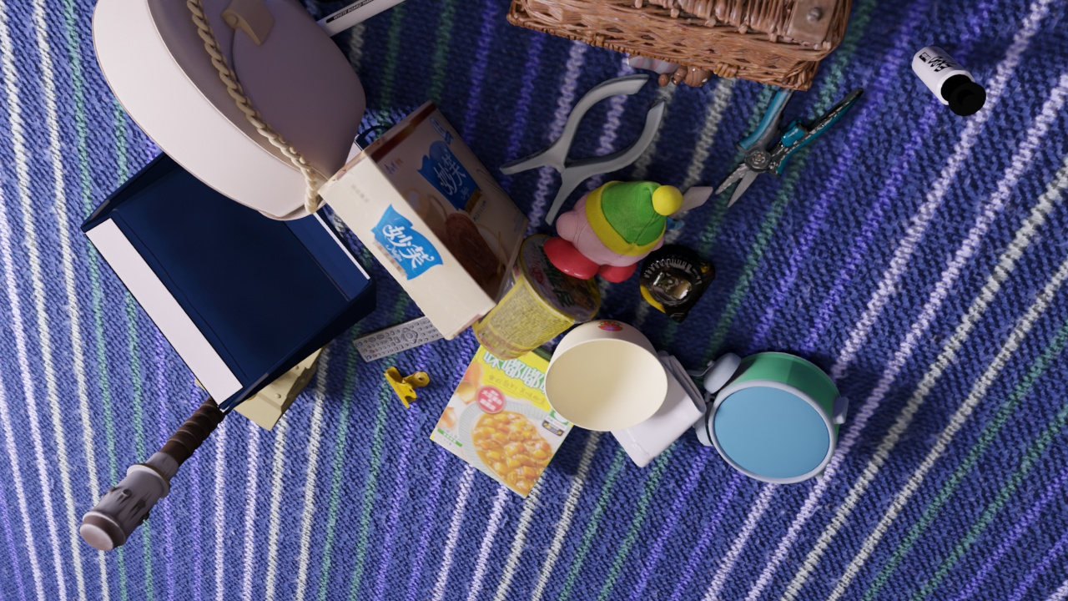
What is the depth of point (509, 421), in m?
0.836
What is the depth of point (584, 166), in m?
0.688
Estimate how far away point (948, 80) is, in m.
0.549
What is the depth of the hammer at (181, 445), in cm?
75.5
